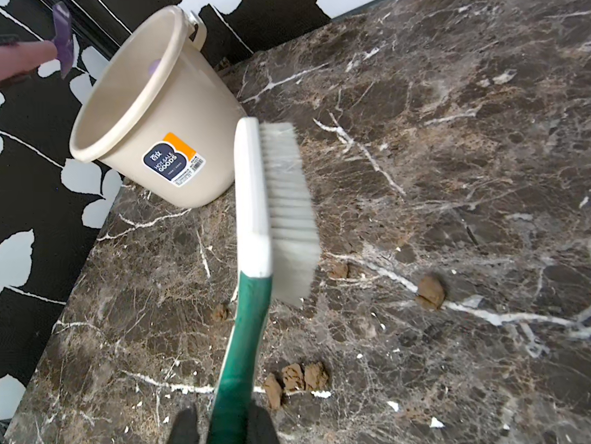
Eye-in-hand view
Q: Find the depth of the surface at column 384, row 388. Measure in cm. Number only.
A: 30.0
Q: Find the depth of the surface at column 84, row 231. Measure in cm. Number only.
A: 70.6
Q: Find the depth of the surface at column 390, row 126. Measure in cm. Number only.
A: 40.9
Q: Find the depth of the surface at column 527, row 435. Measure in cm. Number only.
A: 25.3
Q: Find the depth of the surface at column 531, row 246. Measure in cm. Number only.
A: 29.7
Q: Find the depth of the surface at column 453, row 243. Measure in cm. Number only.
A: 32.3
